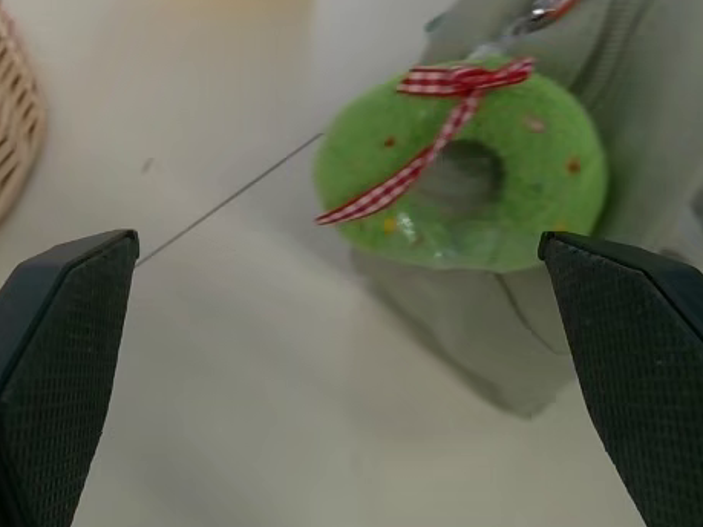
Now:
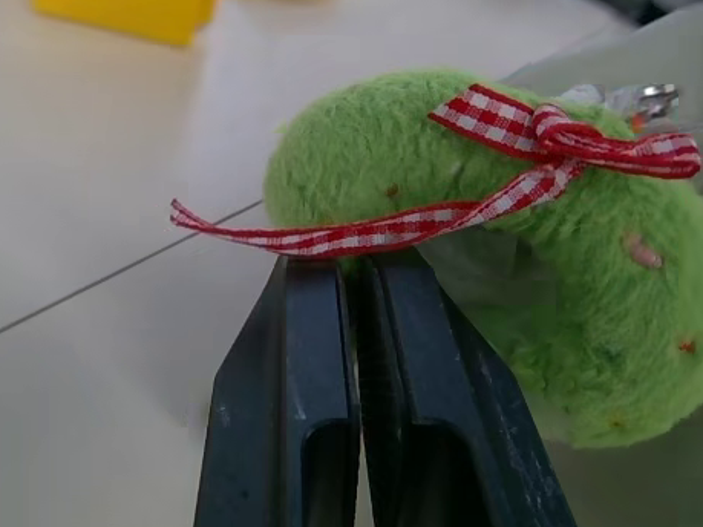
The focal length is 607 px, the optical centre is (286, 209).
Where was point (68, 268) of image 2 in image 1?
[241, 168]
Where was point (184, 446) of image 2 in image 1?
[349, 281]
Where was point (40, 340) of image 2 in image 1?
[232, 221]
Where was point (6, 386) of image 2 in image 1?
[217, 255]
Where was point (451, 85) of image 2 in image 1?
moved
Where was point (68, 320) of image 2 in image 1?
[249, 205]
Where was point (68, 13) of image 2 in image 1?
out of view
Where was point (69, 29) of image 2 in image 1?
out of view
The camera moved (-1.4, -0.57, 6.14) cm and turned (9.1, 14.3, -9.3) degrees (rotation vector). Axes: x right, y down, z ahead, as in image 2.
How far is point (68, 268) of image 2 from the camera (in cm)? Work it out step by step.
Same point in image 1: (241, 168)
Lens distortion: small
Corrected for the turn = (241, 168) rotated by (-9.1, -14.3, 9.3) degrees = (82, 245)
Disparity in y = 245 - 268 = -23 px
Pixels from centre = 245 - 209 = 36 px
Depth = (focal length · move down - pixels from centre · move ahead) / disparity = (607 · (-0.57) - 36 · 6.14) / (-23) = (-345.99 - 221.04) / (-23) = -567.03 / (-23) = 24.7 cm
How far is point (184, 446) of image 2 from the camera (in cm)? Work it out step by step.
Same point in image 1: (349, 281)
Lens distortion: small
Corrected for the turn = (349, 281) rotated by (-9.1, -14.3, 9.3) degrees = (175, 380)
Disparity in y = 380 - 446 = -66 px
Pixels from centre = 380 - 209 = 171 px
Depth = (focal length · move down - pixels from centre · move ahead) / disparity = (607 · (-0.57) - 171 · 6.14) / (-66) = (-345.99 - 1049.94) / (-66) = -1395.93 / (-66) = 21.2 cm
